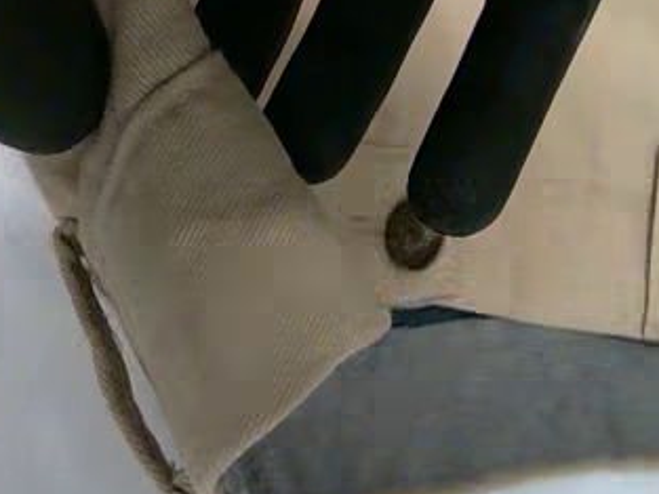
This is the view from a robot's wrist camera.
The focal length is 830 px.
From the lens, pixel (1, 236) is about 23.7 cm away.
The segment joining pixel (41, 419) and pixel (1, 236) has a length of 5.5 cm.
Pixel (13, 383) has a depth from the camera of 23.3 cm.
From the lens, pixel (9, 431) is about 23.1 cm away.
The camera depth at pixel (15, 465) is 23.1 cm.
